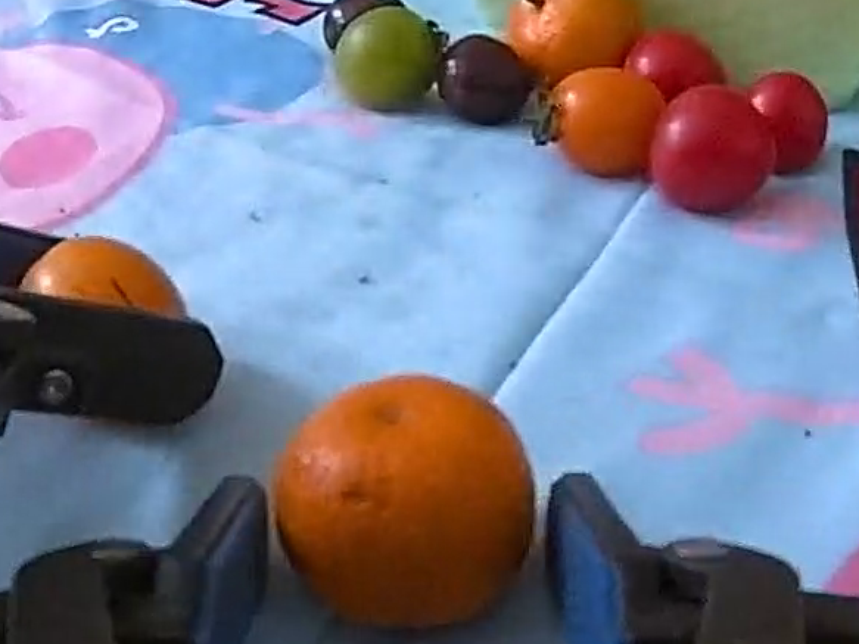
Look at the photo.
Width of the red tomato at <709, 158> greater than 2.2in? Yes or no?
no

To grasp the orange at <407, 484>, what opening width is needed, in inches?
1.2in

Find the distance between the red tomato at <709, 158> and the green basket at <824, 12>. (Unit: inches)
3.1in

